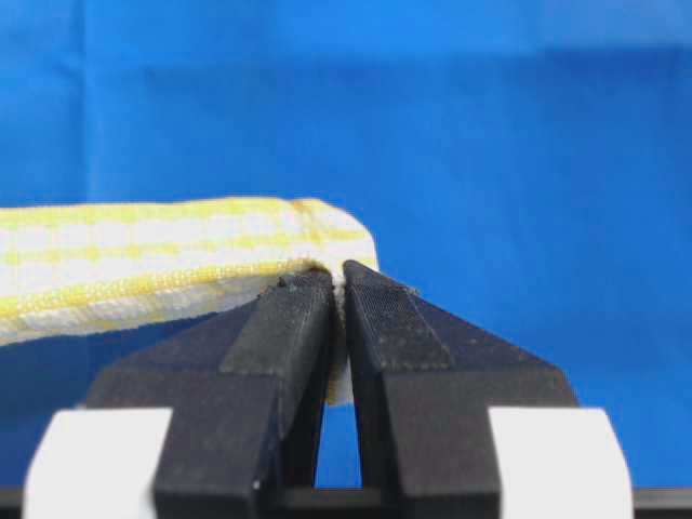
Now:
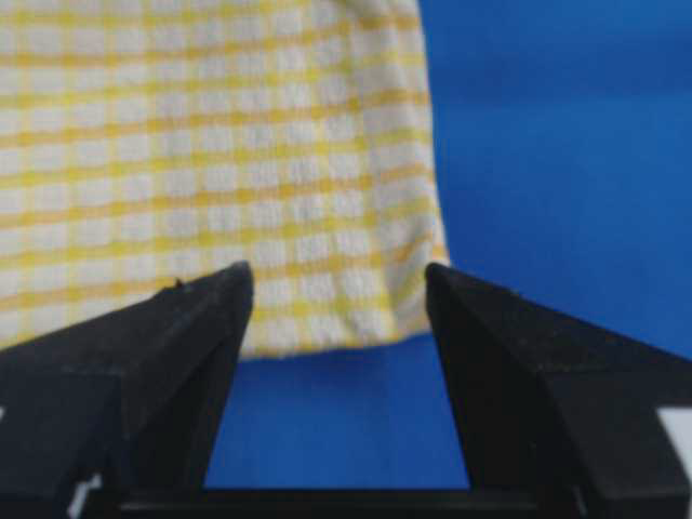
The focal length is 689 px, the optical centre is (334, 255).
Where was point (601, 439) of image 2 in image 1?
on the gripper
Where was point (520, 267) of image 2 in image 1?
out of view
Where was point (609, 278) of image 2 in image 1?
out of view
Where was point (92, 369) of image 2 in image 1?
on the gripper
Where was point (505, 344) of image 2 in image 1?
on the gripper
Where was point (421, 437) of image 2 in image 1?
out of view
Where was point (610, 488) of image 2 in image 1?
on the gripper
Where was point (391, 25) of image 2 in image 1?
hidden
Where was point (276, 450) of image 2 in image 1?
out of view
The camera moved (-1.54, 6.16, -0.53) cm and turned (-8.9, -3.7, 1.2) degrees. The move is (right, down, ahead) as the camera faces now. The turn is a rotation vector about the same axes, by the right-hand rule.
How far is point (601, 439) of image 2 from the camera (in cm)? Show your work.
In image 1: it moves with the camera, so can't triangulate
Depth by eye: about 8.8 cm
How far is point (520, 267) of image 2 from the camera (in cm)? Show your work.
In image 1: out of view, so can't triangulate
Depth by eye: about 23.7 cm
